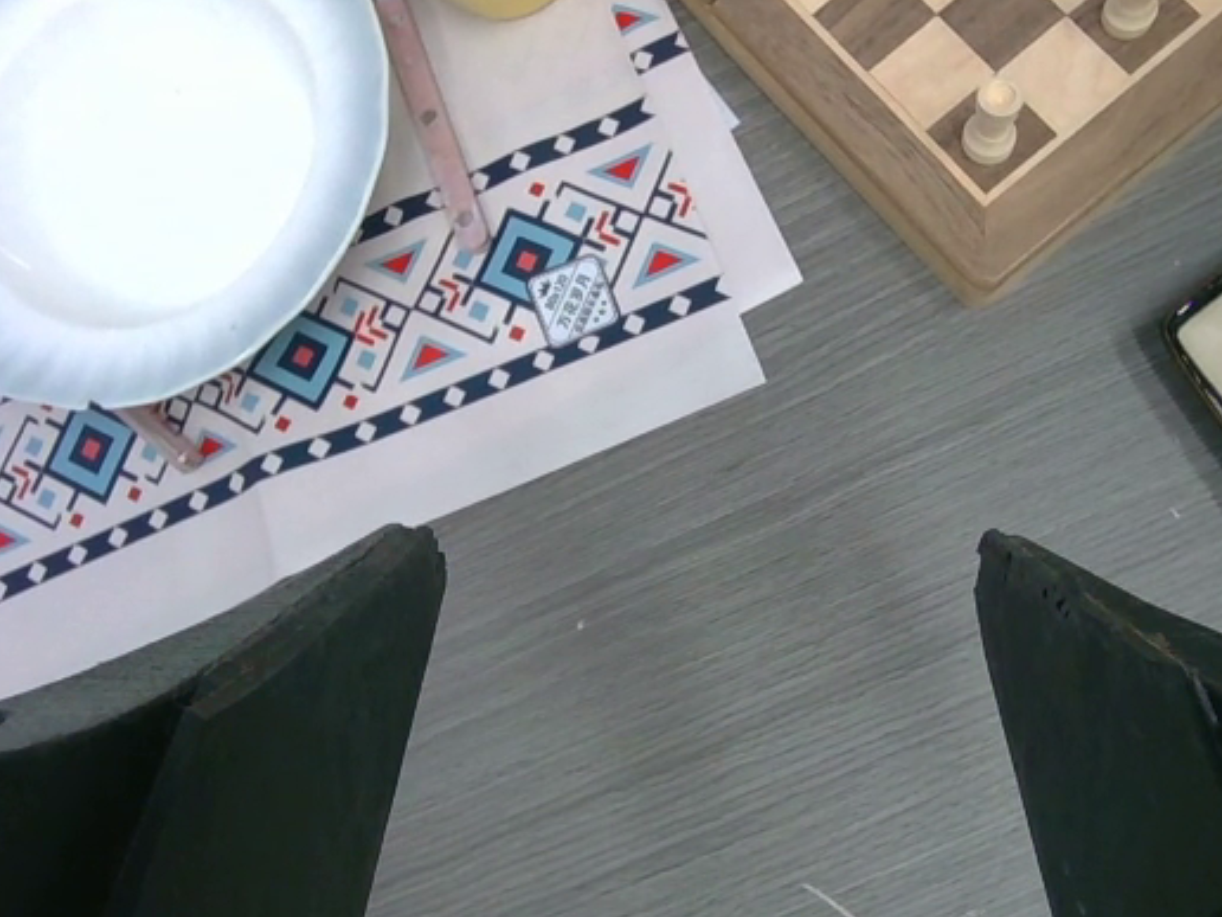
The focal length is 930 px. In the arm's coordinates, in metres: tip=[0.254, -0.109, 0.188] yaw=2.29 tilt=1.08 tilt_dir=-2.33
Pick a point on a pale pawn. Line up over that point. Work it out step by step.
Pale pawn: at (1133, 5)
Going straight down, the gripper lands at: (794, 592)
Error right in the picture ≈ 0.114 m
Error up in the picture ≈ 0.182 m
Picture right, in the arm's axes = (cos(yaw), sin(yaw)) = (cos(2.29), sin(2.29)) = (-0.659, 0.752)
Picture up, in the arm's axes = (-sin(yaw), cos(yaw)) = (-0.752, -0.659)
Move = error right × picture right + error up × picture up = 0.114 × (-0.659, 0.752) + 0.182 × (-0.752, -0.659) = (-0.212, -0.034) m
Target = tip + move = (0.254, -0.109) + (-0.212, -0.034) = (0.042, -0.143) m
Distance to move = √((-0.212)² + (-0.034)²) = 0.215 m
Lined up already (within 0.02 m)? 0.215 ≥ 0.02, so no
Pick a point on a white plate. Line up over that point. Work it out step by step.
White plate: at (181, 65)
Going straight down, the gripper lands at: (794, 592)
Error right in the picture ≈ -0.241 m
Error up in the picture ≈ 0.209 m
Picture right, in the arm's axes = (cos(yaw), sin(yaw)) = (cos(2.29), sin(2.29)) = (-0.659, 0.752)
Picture up, in the arm's axes = (-sin(yaw), cos(yaw)) = (-0.752, -0.659)
Move = error right × picture right + error up × picture up = -0.241 × (-0.659, 0.752) + 0.209 × (-0.752, -0.659) = (0.002, -0.319) m
Target = tip + move = (0.254, -0.109) + (0.002, -0.319) = (0.256, -0.428) m
Distance to move = √(0.002² + (-0.319)²) = 0.319 m
Lined up already (within 0.02 m)? 0.319 ≥ 0.02, so no
